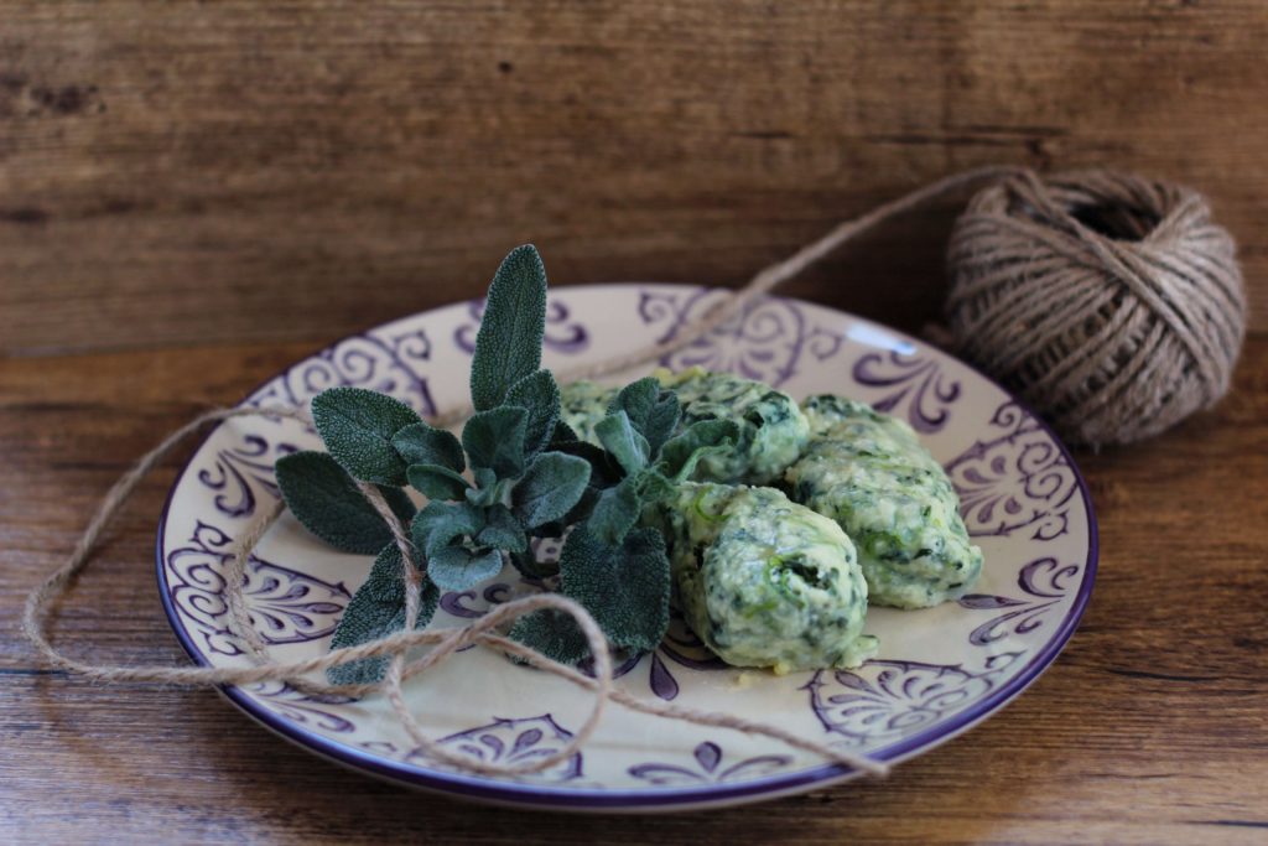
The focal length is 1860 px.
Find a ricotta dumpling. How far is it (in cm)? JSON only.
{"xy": [713, 403], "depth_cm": 53.0}
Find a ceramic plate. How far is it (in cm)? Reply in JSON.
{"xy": [544, 709], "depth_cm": 47.6}
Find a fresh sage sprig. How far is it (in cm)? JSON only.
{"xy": [500, 489], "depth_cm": 49.3}
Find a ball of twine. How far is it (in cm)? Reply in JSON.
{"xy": [1098, 301], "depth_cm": 56.3}
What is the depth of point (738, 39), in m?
0.619
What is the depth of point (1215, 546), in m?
0.550
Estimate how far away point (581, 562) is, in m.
0.491
